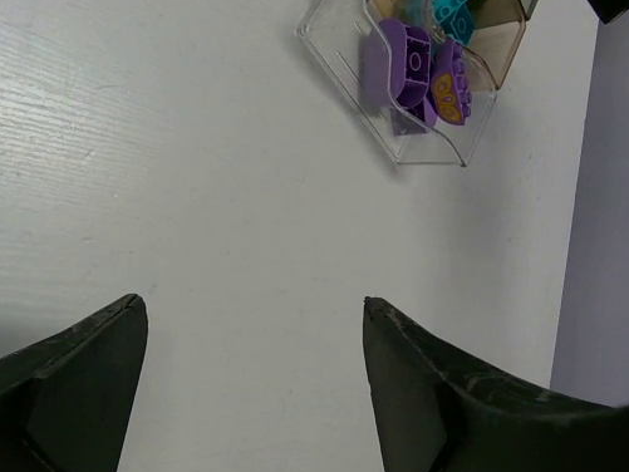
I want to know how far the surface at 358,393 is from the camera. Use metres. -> Estimated at 0.428 metres.
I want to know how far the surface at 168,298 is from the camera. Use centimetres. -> 29.4 centimetres.
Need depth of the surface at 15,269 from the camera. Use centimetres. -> Estimated at 23.2 centimetres.
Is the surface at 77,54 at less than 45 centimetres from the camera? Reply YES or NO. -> YES
